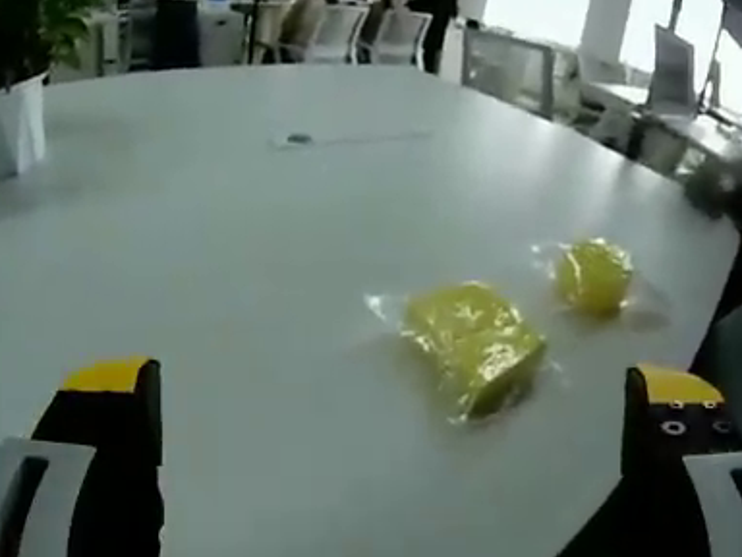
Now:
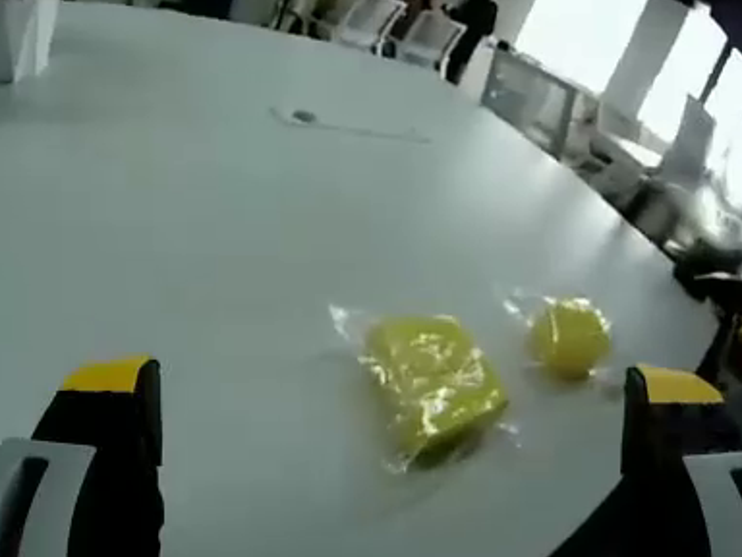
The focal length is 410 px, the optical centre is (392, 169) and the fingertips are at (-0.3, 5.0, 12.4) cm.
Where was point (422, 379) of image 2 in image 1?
[463, 338]
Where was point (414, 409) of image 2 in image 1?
[461, 364]
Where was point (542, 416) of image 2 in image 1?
[582, 353]
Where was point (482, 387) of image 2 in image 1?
[519, 334]
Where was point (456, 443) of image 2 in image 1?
[508, 390]
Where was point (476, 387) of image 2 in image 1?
[515, 335]
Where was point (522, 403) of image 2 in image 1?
[561, 343]
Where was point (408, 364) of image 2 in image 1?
[447, 329]
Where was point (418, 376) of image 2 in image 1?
[458, 337]
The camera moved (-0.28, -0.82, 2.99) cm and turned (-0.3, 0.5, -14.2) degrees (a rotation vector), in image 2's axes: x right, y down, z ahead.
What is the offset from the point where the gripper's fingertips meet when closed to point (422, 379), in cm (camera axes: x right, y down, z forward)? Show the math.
Same point in image 1: (463, 338)
Lens distortion: too large to triangulate
Depth ≈ 22.7 cm
Right of the camera ≈ 1.8 cm
Down from the camera ≈ 12.8 cm
From the fingertips = (right, down, depth) - fingertips = (1.8, 12.8, 22.7) - (-0.3, 5.0, 12.4) = (2.1, 7.8, 10.3) cm
Would closing now pinch that exact spot? no
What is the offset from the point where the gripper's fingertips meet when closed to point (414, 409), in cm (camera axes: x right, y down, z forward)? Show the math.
Same point in image 1: (461, 364)
Lens distortion: too large to triangulate
Depth ≈ 21.0 cm
Right of the camera ≈ 1.3 cm
Down from the camera ≈ 14.0 cm
From the fingertips = (right, down, depth) - fingertips = (1.3, 14.0, 21.0) - (-0.3, 5.0, 12.4) = (1.6, 9.0, 8.6) cm
Would closing now pinch that exact spot? no
